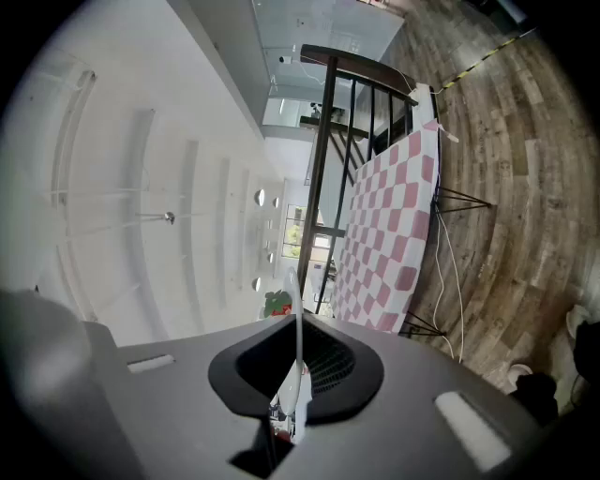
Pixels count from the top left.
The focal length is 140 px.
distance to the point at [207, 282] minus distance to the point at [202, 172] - 0.84m
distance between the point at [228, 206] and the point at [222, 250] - 1.40m
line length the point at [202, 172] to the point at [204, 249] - 1.94m
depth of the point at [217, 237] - 3.84m
